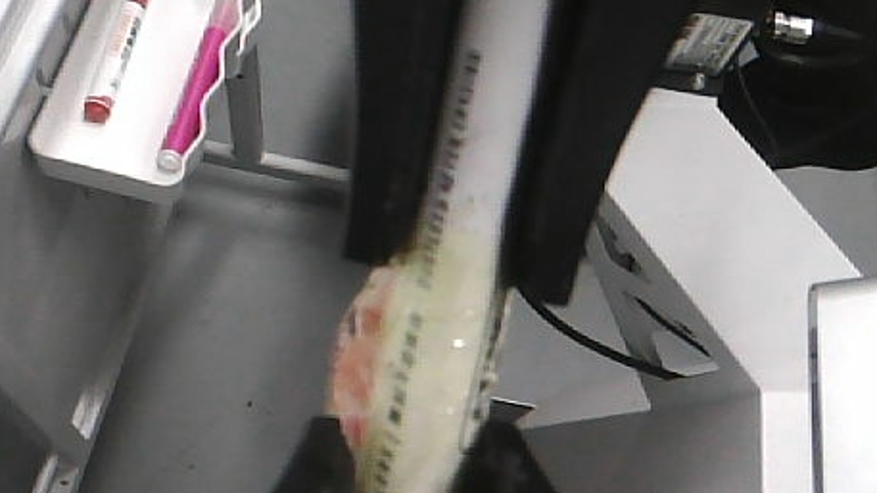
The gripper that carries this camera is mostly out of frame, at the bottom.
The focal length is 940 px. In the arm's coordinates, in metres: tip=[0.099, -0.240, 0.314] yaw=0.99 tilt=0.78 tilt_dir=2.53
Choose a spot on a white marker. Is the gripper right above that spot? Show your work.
White marker: pixel (490, 89)
Spot straight below the gripper: (410, 491)
Error right in the picture ~ 0.005 m
Error up in the picture ~ 0.039 m
Picture right, in the arm's axes = (cos(yaw), sin(yaw)) = (cos(0.99), sin(0.99)) = (0.549, 0.836)
Picture up, in the arm's axes = (-sin(yaw), cos(yaw)) = (-0.836, 0.549)
Move = error right * picture right + error up * picture up = 0.005 * (0.549, 0.836) + 0.039 * (-0.836, 0.549) = (-0.030, 0.026) m
Goal = tip + move = (0.099, -0.240) + (-0.030, 0.026) = (0.069, -0.214) m
Distance to move = sqrt((-0.030)**2 + 0.026**2) = 0.040 m
Lined up (within 0.02 m)? 0.040 >= 0.02, so no
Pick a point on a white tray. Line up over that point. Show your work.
White tray: pixel (89, 167)
Spot straight below the gripper: (410, 491)
Error right in the picture ~ -0.155 m
Error up in the picture ~ 0.212 m
Picture right, in the arm's axes = (cos(yaw), sin(yaw)) = (cos(0.99), sin(0.99)) = (0.549, 0.836)
Picture up, in the arm's axes = (-sin(yaw), cos(yaw)) = (-0.836, 0.549)
Move = error right * picture right + error up * picture up = -0.155 * (0.549, 0.836) + 0.212 * (-0.836, 0.549) = (-0.262, -0.013) m
Goal = tip + move = (0.099, -0.240) + (-0.262, -0.013) = (-0.163, -0.253) m
Distance to move = sqrt((-0.262)**2 + (-0.013)**2) = 0.262 m
Lined up before the move (within 0.02 m)? 0.262 >= 0.02, so no
